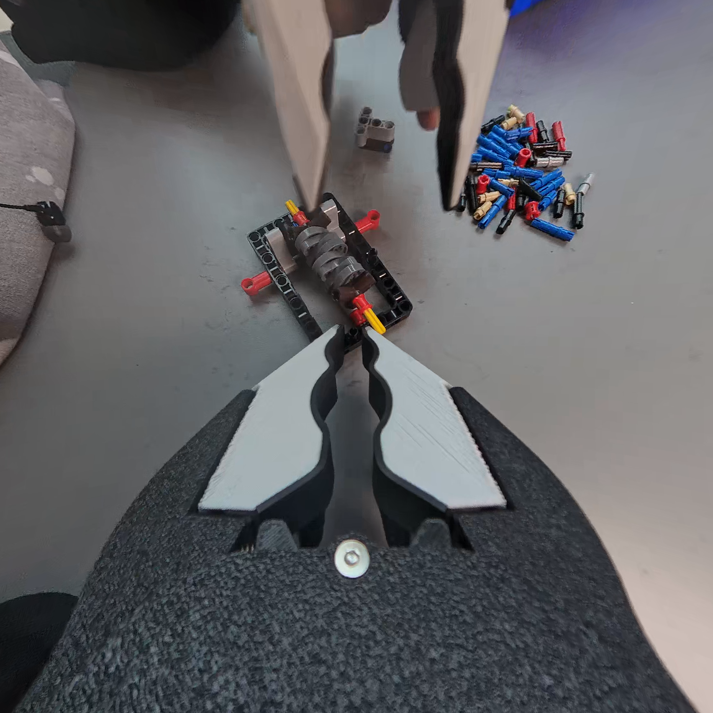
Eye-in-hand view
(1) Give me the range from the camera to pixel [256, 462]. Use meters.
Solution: around 0.072 m
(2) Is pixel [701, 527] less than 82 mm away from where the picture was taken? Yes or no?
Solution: no
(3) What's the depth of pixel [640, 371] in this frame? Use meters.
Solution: around 0.159 m
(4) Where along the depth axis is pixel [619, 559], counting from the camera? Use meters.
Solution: around 0.135 m
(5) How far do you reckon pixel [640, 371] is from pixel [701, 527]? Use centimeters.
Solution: around 7.3 cm
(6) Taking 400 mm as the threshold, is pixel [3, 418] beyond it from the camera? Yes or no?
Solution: no
